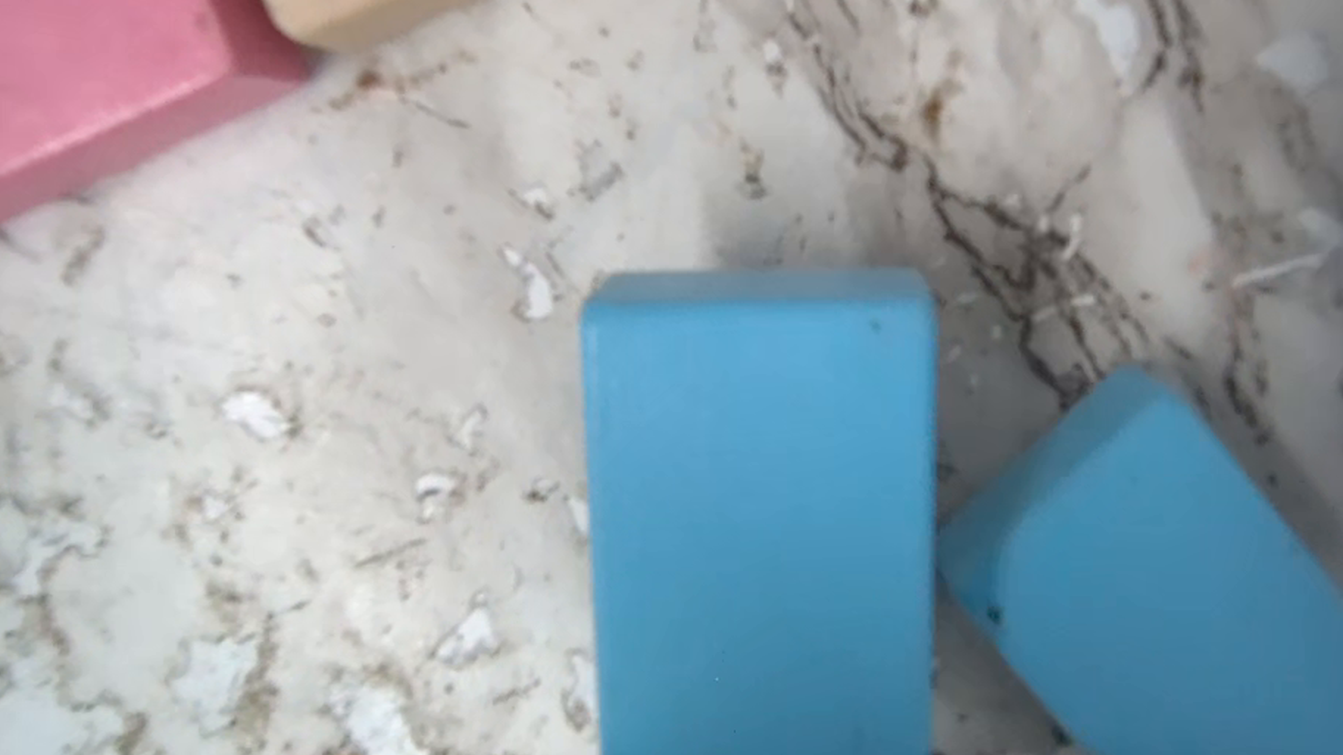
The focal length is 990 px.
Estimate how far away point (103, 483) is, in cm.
10.9
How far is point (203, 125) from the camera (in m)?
0.100
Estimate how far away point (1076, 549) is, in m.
0.096
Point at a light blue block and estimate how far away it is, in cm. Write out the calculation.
Location: (755, 377)
Opposite edges: (596, 622), (930, 622)
Span in pixels = 930 − 596 = 334 px
True span ≈ 2.8 cm
Depth = focal length × true span ÷ span in pixels = 990 × 2.8 ÷ 334 = 8.3 cm
